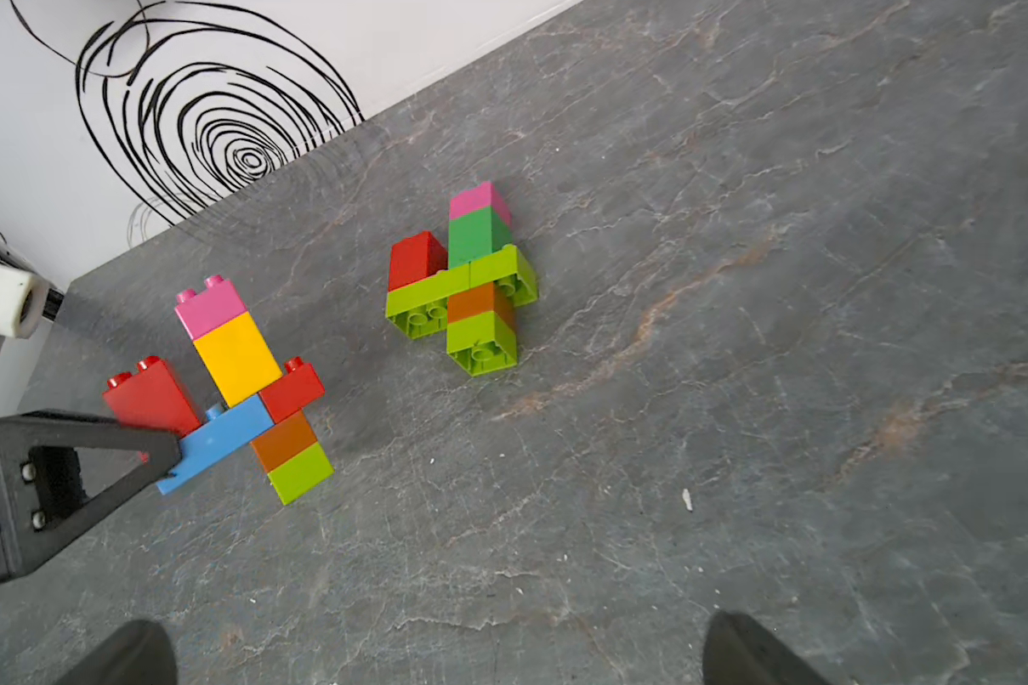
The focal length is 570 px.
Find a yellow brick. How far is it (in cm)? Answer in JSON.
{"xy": [235, 352], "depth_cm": 30.4}
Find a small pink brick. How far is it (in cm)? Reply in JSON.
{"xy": [207, 309], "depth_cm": 30.6}
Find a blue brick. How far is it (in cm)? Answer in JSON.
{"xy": [235, 426], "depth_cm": 29.8}
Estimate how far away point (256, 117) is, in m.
0.592
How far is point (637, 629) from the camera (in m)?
0.248
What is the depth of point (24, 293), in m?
0.279
